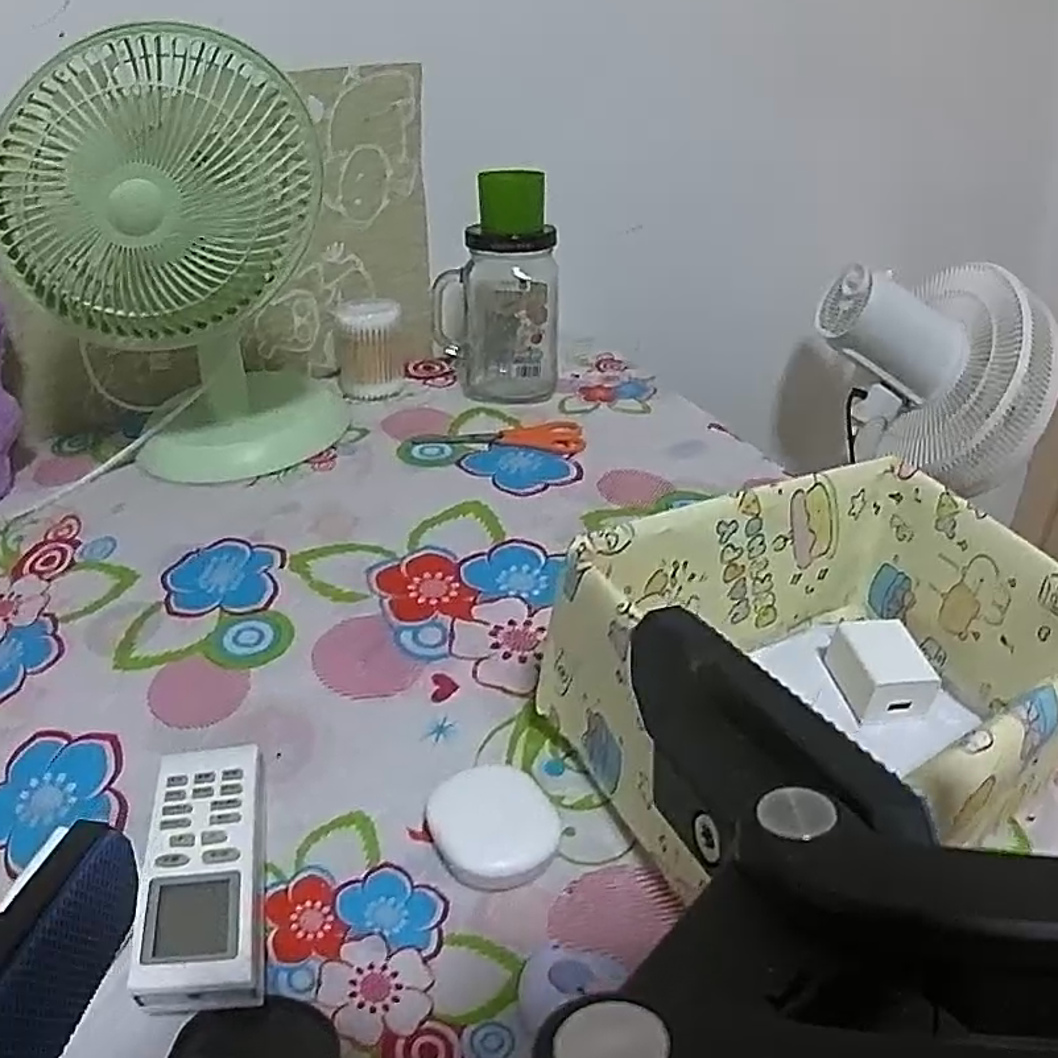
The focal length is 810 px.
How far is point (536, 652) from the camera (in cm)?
40.1
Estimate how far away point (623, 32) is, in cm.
62.0
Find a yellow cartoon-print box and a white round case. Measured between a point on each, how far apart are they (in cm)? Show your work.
Yellow cartoon-print box: pixel (788, 533), depth ~ 34.1 cm
White round case: pixel (494, 831), depth ~ 29.4 cm
Difference across the image ~ 17.6 cm
Depth difference = 34.1 - 29.4 = 4.7 cm
Distance = sqrt(difference across the image**2 + depth difference**2) = sqrt(17.6**2 + 4.7**2) = 18.2 cm
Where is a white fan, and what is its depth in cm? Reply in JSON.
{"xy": [945, 376], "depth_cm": 72.8}
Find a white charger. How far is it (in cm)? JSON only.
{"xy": [881, 669], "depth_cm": 32.9}
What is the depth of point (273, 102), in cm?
39.5
